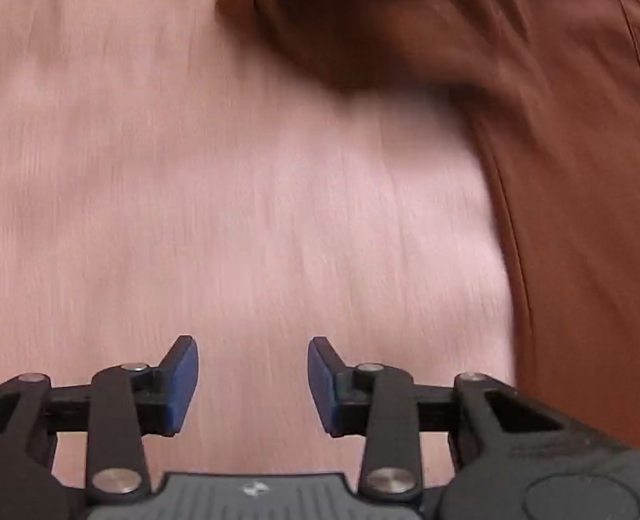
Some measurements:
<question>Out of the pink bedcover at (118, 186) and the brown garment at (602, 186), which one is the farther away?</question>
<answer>brown garment</answer>
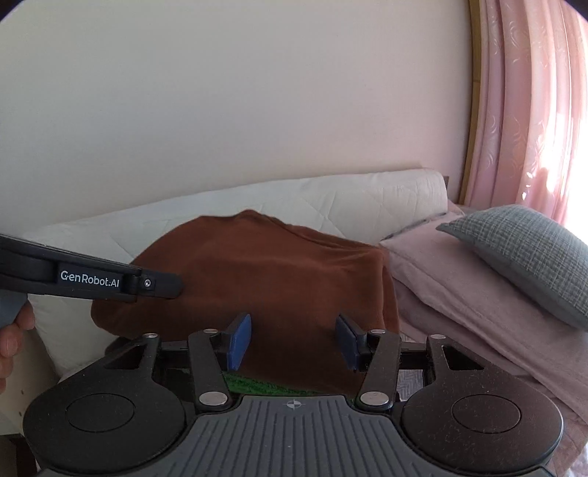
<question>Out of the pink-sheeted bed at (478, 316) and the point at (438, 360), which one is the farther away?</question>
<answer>pink-sheeted bed at (478, 316)</answer>
